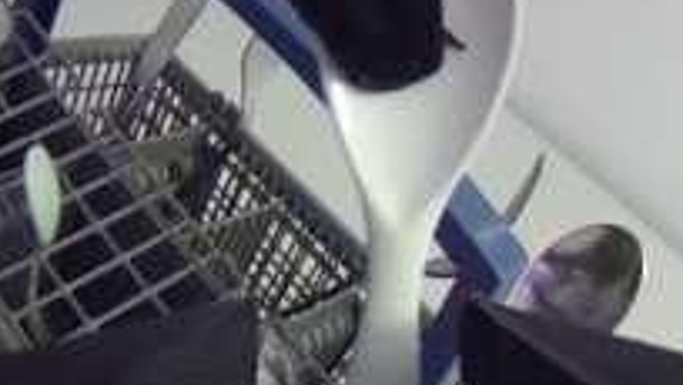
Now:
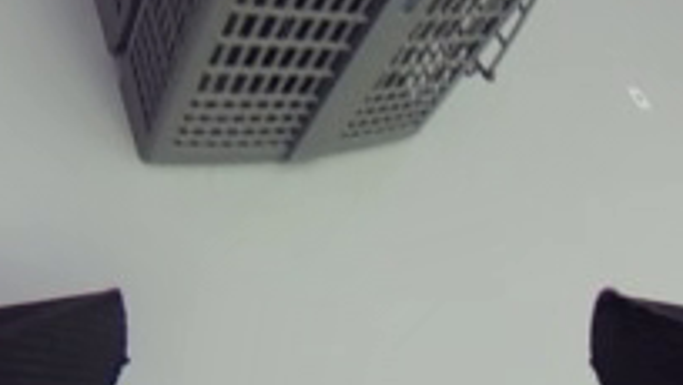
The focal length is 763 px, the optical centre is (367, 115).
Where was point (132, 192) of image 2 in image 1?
out of view
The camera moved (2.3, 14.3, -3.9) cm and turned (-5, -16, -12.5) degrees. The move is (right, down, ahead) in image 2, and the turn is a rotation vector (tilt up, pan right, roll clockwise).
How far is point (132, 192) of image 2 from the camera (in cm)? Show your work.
In image 1: out of view, so can't triangulate
Depth by eye: about 29.3 cm
